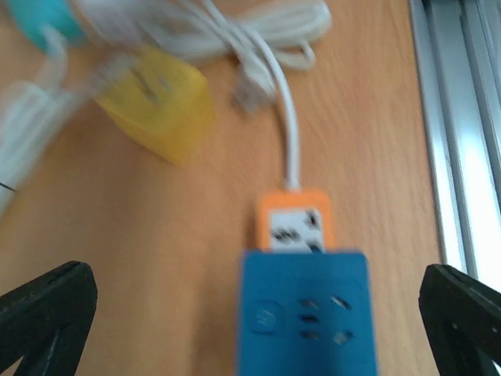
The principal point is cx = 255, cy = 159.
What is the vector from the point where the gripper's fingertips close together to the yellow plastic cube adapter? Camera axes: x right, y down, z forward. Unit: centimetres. (-6.8, -7.5, 15.3)
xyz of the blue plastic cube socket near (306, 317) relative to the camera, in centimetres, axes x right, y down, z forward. (2.2, 6.8, 15.0)
